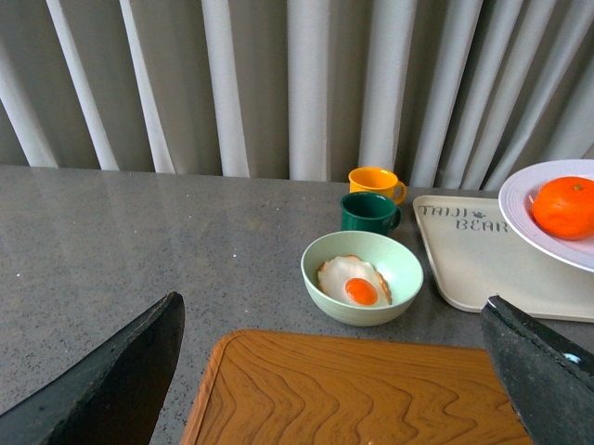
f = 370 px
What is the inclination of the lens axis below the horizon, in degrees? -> 32
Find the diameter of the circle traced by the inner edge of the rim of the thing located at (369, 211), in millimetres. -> 67
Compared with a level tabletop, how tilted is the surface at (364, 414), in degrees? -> 1
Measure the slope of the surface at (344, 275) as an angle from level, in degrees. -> 13
